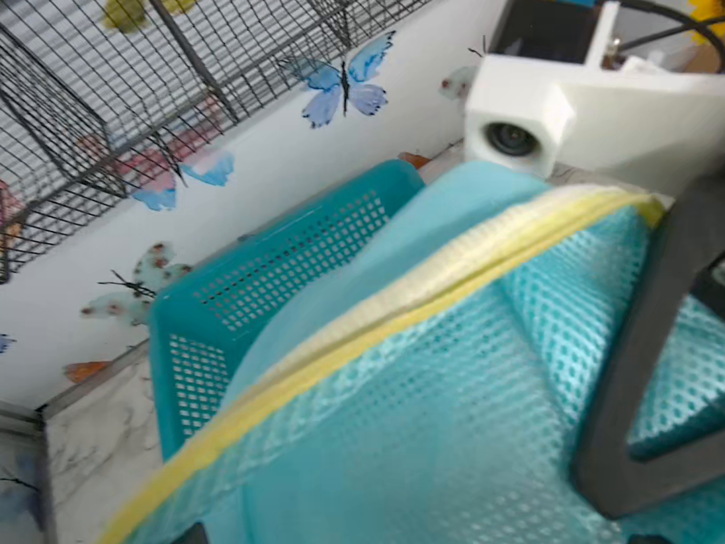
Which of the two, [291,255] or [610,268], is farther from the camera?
[291,255]

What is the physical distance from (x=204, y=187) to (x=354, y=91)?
214 millimetres

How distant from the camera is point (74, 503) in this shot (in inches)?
23.11

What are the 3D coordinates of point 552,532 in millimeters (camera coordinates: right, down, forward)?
(47, 60, 102)

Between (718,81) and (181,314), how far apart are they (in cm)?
55.0

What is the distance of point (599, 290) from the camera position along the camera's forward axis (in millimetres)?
114

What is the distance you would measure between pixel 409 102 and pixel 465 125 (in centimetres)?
49.2

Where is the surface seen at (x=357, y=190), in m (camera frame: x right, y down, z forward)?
(-0.002, -0.088, 0.539)

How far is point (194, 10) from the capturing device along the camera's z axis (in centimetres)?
45.2

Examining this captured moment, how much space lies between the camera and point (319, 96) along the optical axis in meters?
0.555

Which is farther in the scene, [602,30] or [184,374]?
[184,374]

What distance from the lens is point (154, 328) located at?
527 millimetres

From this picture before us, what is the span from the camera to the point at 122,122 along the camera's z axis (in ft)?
1.603

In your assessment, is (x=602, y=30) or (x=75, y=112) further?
(x=75, y=112)

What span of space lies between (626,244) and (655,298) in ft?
0.072

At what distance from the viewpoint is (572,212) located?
0.105m

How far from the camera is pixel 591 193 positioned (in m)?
0.109

